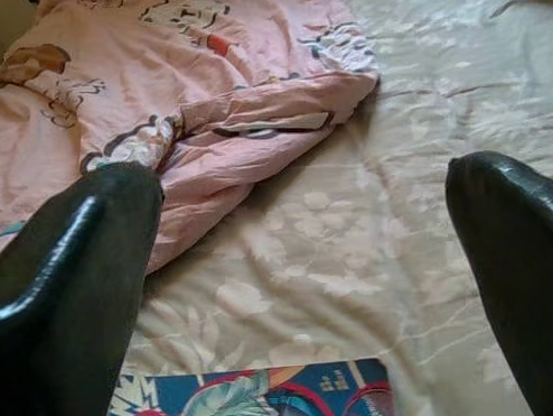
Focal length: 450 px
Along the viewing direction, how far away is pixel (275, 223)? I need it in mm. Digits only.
348
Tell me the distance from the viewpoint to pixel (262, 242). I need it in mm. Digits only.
335
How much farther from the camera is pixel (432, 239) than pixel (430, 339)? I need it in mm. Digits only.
57
